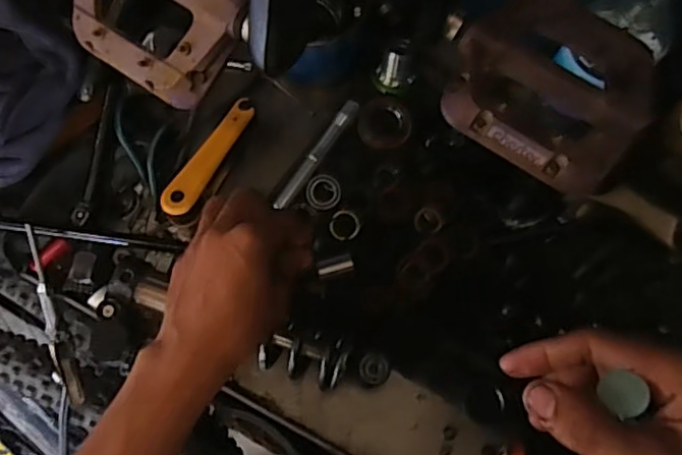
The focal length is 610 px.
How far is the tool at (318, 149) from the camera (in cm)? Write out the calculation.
Edge pixels: (356, 102), (276, 208)
True size across the line of sight ≈ 12.6 cm
Size in the image = √((356 − 276)² + (208 − 102)²) = 133 px
Distance from the camera = focal length × true size ÷ size in the image = 610 × 12.6 ÷ 133 = 57.8 cm
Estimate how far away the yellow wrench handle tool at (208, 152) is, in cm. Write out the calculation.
Edge pixels: (254, 107), (165, 215)
True size across the line of sight ≈ 12.6 cm
Size in the image = √((254 − 165)² + (215 − 107)²) = 140 px
Distance from the camera = focal length × true size ÷ size in the image = 610 × 12.6 ÷ 140 = 54.9 cm
